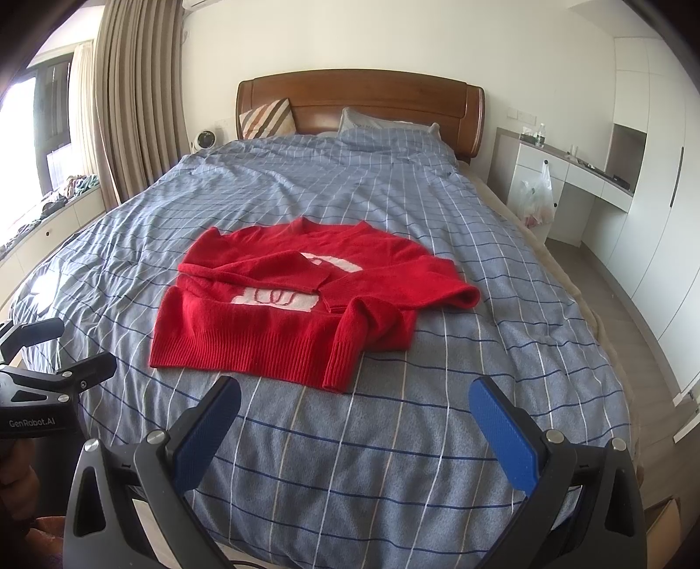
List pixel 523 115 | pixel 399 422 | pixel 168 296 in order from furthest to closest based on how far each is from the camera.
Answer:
pixel 523 115, pixel 168 296, pixel 399 422

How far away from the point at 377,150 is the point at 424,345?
126.7cm

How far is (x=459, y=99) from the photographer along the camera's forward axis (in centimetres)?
133.4

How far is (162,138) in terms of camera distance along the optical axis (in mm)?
1561

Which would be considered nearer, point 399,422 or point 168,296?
point 399,422

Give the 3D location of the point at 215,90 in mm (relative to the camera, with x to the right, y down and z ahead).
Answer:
(-1160, -1768, 1520)

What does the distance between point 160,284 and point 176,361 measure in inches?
7.67

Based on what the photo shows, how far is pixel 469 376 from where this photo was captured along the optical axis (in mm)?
276

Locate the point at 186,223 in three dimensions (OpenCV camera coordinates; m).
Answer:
(-0.410, -0.190, 0.552)

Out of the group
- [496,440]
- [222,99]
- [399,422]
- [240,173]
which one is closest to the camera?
[496,440]

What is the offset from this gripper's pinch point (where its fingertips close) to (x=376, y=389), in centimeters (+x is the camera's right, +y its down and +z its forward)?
(2.2, 5.2, 13.1)

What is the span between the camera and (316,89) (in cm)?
142.8

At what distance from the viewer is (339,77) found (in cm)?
136.2

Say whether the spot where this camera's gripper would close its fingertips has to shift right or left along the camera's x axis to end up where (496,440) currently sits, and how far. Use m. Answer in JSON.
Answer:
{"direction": "right", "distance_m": 0.053}

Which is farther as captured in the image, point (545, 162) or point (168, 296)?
point (545, 162)

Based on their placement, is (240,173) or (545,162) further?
(545,162)

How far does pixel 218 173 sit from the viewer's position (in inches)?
36.92

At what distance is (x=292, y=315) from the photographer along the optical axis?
0.943ft

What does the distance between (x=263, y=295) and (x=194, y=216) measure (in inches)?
16.46

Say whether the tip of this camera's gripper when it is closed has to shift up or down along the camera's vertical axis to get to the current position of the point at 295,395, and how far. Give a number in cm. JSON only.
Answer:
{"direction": "down", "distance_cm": 5.6}

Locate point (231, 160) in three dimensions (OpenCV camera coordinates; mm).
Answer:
(-589, -679, 1077)

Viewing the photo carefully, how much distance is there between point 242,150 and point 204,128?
3.933 ft

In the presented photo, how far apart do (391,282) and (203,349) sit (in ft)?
0.875

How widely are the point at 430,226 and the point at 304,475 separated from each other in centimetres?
51.5

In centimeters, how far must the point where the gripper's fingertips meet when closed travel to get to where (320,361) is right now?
14.0

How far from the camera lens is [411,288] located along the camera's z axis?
0.371 meters

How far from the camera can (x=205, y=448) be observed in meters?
0.073
